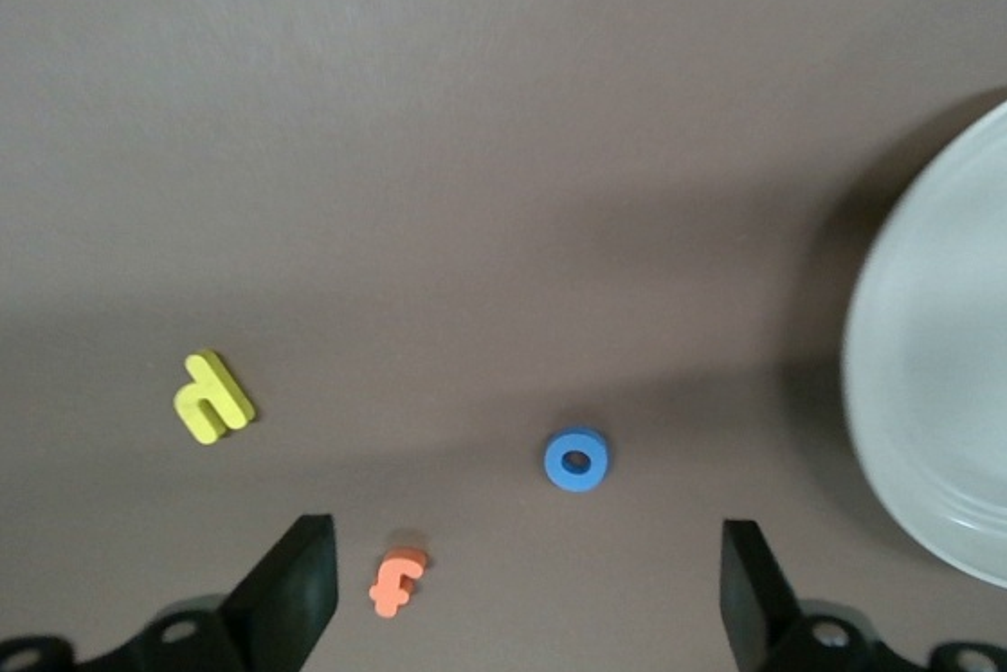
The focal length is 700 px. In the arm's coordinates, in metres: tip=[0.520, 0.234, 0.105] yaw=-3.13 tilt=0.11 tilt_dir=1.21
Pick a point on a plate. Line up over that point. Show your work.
Plate: pixel (998, 328)
Spot straight below the gripper: (561, 377)
Error right in the picture ~ 0.163 m
Error up in the picture ~ 0.021 m
Picture right, in the arm's axes = (cos(yaw), sin(yaw)) = (cos(-3.13), sin(-3.13)) = (-1.000, -0.012)
Picture up, in the arm's axes = (-sin(yaw), cos(yaw)) = (0.012, -1.000)
Move = error right * picture right + error up * picture up = 0.163 * (-1.000, -0.012) + 0.021 * (0.012, -1.000) = (-0.163, -0.023) m
New position = tip + move = (0.520, 0.234) + (-0.163, -0.023) = (0.357, 0.211) m
Distance to move = sqrt((-0.163)**2 + (-0.023)**2) = 0.165 m
Lined up before moving (within 0.02 m)? 0.165 >= 0.02, so no
